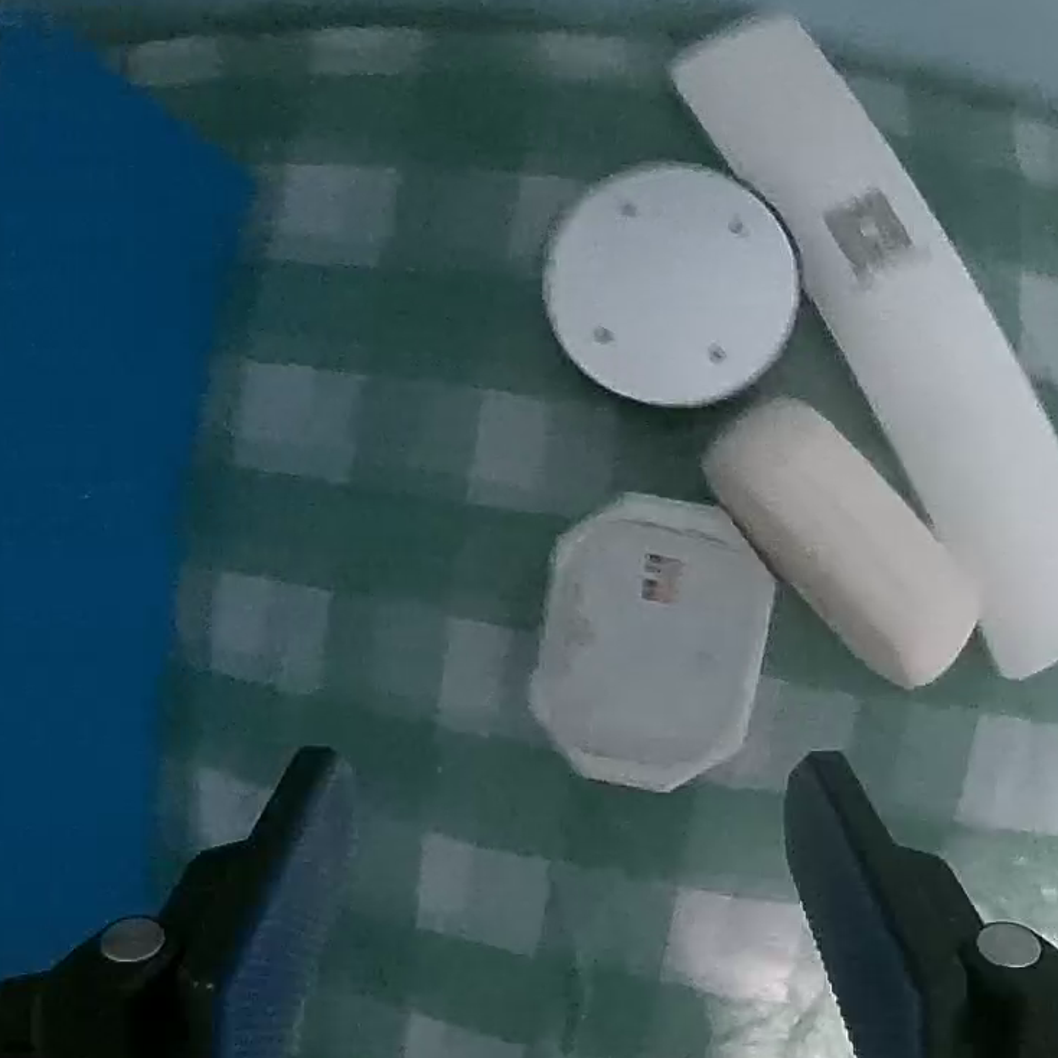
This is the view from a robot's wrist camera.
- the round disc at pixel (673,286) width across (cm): 6
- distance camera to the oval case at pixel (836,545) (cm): 19
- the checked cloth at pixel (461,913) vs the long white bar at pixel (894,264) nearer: long white bar
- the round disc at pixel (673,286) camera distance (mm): 193
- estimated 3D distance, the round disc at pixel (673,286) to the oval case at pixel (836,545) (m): 0.07
